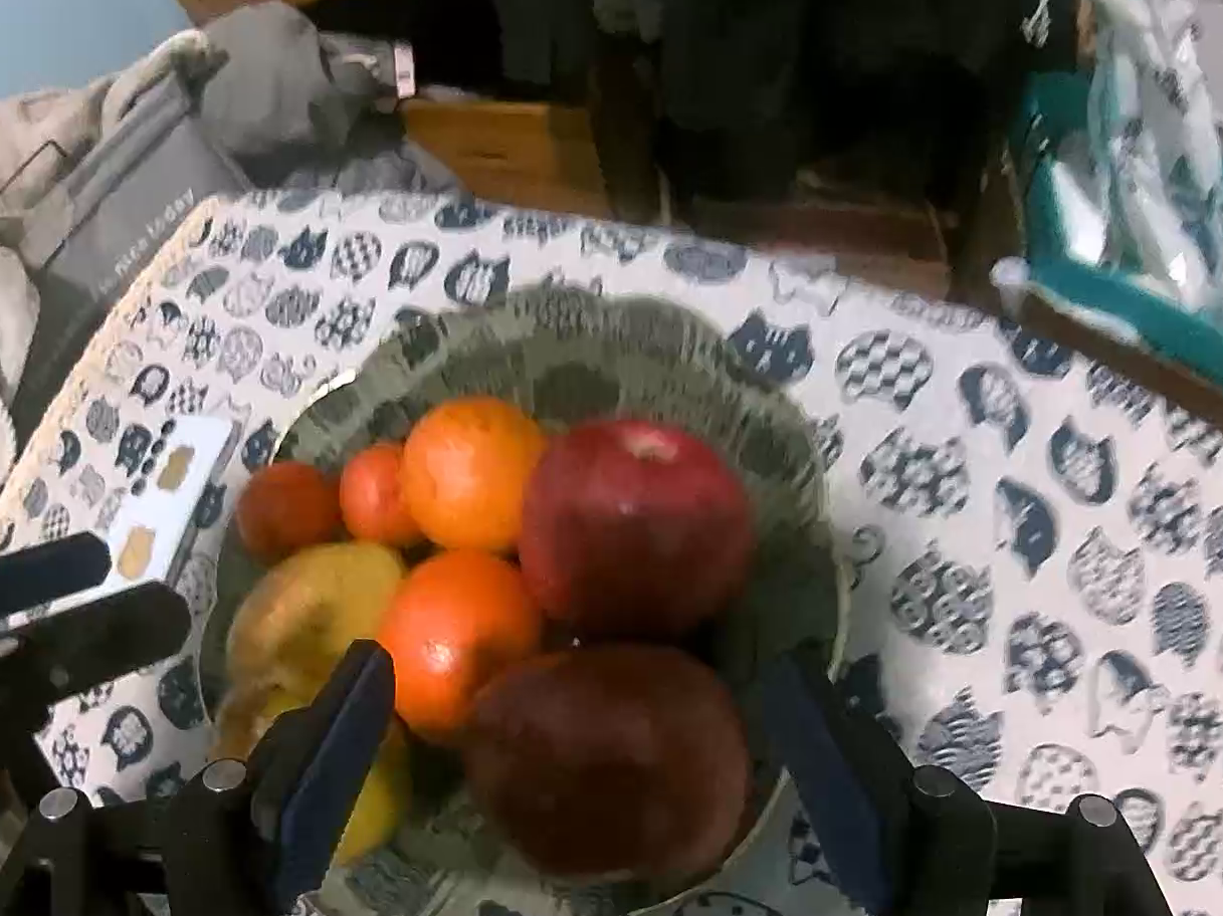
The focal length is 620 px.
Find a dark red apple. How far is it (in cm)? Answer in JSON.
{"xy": [639, 523], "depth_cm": 16.7}
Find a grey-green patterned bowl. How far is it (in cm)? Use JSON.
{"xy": [572, 356], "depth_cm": 28.5}
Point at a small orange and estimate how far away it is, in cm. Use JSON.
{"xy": [377, 514], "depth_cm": 23.6}
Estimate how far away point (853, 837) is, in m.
0.070
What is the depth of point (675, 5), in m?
0.338
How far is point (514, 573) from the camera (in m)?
0.198
